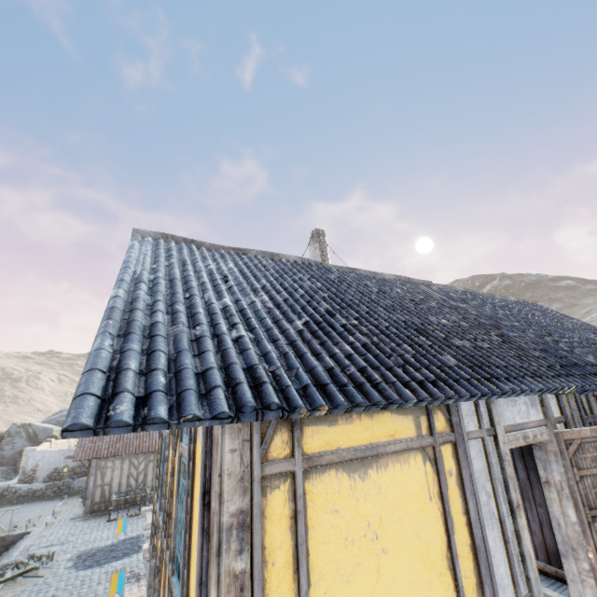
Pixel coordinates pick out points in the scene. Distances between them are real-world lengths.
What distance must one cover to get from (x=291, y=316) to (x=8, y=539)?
856 inches

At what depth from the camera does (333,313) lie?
417 cm

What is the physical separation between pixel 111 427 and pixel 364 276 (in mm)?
6488

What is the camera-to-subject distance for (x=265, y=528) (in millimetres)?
2398

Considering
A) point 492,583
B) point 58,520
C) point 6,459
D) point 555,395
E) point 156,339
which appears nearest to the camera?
point 156,339

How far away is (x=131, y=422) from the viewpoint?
1689 mm

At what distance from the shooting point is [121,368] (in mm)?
2027

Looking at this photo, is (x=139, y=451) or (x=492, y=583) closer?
(x=492, y=583)

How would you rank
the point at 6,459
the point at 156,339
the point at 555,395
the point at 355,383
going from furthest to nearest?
the point at 6,459, the point at 555,395, the point at 355,383, the point at 156,339

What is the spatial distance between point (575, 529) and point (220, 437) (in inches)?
207

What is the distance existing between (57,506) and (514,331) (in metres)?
26.3

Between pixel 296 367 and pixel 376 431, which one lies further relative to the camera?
pixel 376 431

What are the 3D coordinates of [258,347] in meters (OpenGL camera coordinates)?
(-0.38, -0.47, -2.85)

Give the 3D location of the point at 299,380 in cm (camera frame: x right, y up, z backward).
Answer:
(1, -68, -248)

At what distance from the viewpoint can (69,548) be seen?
1313cm

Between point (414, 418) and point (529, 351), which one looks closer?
point (414, 418)

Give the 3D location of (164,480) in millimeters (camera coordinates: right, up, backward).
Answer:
(-2395, -3262, -5340)

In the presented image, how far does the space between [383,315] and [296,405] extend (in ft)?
9.41

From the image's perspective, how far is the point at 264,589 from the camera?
7.47 ft

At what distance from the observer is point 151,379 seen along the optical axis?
2.03m

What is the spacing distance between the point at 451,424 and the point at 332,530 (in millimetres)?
1931

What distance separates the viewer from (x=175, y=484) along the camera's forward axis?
4090 mm

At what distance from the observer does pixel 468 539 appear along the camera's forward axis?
10.8ft
